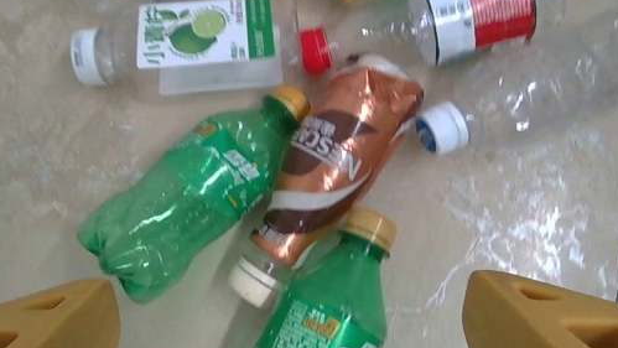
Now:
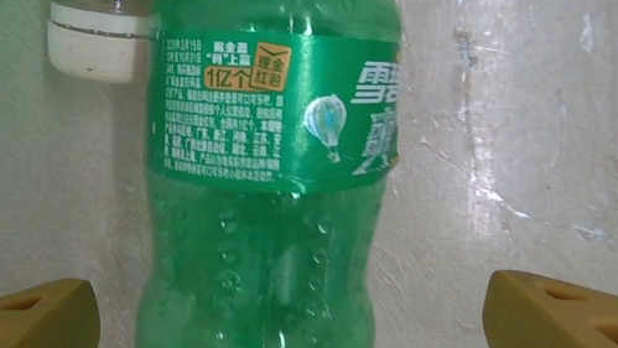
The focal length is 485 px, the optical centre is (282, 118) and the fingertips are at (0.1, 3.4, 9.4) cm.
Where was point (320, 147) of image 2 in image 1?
out of view
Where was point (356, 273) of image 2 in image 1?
out of view
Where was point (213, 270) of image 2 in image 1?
out of view
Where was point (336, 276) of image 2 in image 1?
out of view
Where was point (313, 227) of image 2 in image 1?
out of view
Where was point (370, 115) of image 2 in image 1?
out of view
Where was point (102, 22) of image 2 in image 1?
[260, 275]
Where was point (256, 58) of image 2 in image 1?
[326, 322]
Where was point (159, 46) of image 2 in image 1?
[286, 299]
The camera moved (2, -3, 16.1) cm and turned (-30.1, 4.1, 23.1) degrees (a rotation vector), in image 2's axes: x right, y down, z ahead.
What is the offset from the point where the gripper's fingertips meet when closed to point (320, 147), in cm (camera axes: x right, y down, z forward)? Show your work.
Same point in image 1: out of view, so can't triangulate
Depth by eye ≈ 9.5 cm
Right of the camera = (x - centre x) × depth / focal length = (320 - 282) × 9.5 / 485 = 0.7 cm
Down from the camera = (y - centre y) × depth / focal length = (147 - 118) × 9.5 / 485 = 0.6 cm
Offset = (right, down, depth) - fingertips = (0.7, 0.6, 9.5) - (0.1, 3.4, 9.4) = (0.6, -2.8, 0.1) cm
Is that point where the fingertips would close? no
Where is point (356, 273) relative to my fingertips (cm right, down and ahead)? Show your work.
Same point in image 1: out of view, so can't triangulate
Depth by eye ≈ 11.0 cm
Right of the camera = (x - centre x) × depth / focal length = (356 - 282) × 11.0 / 485 = 1.7 cm
Down from the camera = (y - centre y) × depth / focal length = (273 - 118) × 11.0 / 485 = 3.5 cm
Offset = (right, down, depth) - fingertips = (1.7, 3.5, 11.0) - (0.1, 3.4, 9.4) = (1.6, 0.1, 1.6) cm
Is that point where the fingertips would close? maybe
